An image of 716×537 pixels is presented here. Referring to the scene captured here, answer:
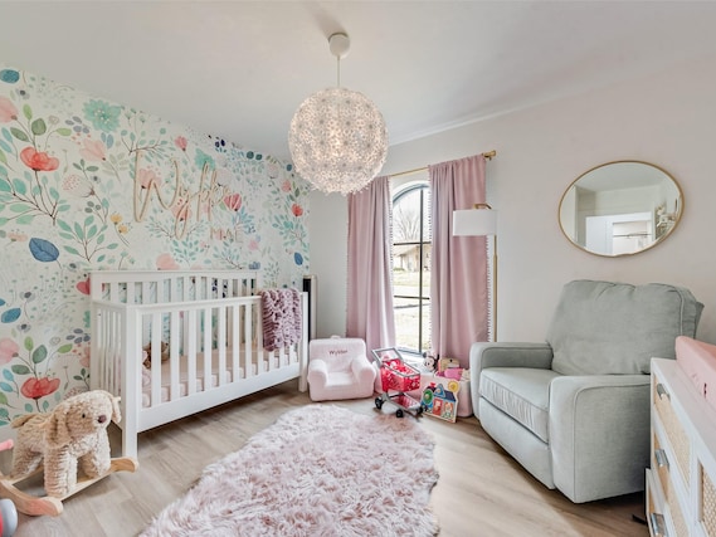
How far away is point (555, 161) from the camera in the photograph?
91.7 inches

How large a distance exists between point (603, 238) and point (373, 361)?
207cm

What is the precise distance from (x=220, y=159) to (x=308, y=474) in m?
2.74

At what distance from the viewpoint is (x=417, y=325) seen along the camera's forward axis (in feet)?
10.6

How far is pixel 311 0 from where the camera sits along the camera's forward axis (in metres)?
1.44

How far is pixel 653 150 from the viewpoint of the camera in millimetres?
2005

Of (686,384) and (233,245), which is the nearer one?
(686,384)

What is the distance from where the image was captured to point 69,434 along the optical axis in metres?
1.44

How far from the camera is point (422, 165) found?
9.76 ft

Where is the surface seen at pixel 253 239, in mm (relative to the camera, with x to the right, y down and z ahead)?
(-1102, -303, 3261)

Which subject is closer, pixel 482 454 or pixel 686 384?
pixel 686 384

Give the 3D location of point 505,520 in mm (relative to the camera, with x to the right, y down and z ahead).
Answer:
(634, 1088, 1361)

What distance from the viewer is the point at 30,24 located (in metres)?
1.58

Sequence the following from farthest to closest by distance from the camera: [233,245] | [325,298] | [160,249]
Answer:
[325,298]
[233,245]
[160,249]

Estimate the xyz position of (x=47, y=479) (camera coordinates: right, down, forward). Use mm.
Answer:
(-1428, 971, 1405)

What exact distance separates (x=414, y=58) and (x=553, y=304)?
6.36 ft

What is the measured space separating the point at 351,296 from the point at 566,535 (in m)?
2.36

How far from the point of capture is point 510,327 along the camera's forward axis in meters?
2.52

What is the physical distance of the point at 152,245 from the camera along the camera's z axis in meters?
2.54

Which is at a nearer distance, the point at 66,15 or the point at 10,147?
the point at 66,15

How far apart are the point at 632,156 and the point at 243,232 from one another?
3.18 m

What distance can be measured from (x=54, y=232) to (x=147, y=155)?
34.1 inches

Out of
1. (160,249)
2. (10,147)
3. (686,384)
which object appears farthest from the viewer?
(160,249)
